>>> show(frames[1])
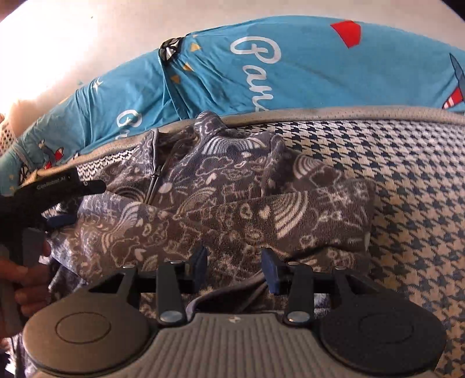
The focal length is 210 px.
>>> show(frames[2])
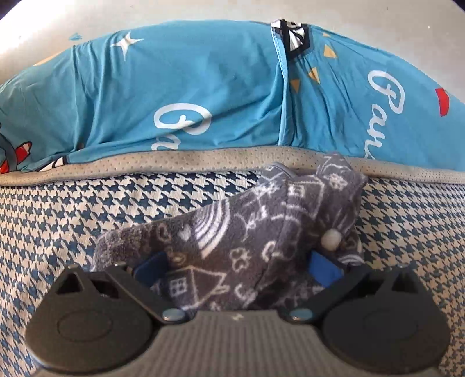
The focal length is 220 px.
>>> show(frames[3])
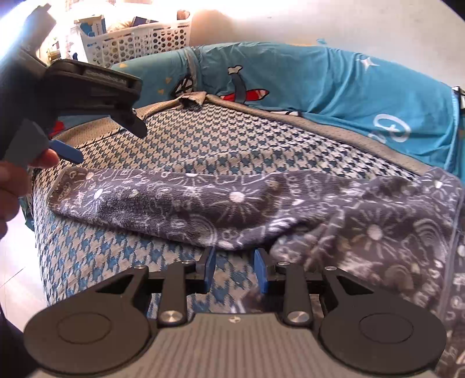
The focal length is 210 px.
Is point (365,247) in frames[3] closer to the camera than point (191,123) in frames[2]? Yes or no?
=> yes
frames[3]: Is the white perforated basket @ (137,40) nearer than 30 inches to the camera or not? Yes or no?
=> yes
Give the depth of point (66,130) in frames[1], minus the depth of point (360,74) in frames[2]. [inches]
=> 8.9 inches
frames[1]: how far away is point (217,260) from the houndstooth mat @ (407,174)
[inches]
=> 9.9 inches
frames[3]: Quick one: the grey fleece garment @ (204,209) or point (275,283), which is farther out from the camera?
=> the grey fleece garment @ (204,209)
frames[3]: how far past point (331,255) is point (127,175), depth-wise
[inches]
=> 4.8 inches
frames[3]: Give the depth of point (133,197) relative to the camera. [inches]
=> 9.1 inches
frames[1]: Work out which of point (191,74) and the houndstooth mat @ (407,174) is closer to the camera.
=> the houndstooth mat @ (407,174)
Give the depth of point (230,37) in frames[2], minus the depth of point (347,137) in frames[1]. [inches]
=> -2.9 inches
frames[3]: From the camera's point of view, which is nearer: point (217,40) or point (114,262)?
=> point (114,262)
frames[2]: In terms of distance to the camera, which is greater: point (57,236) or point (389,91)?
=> point (389,91)
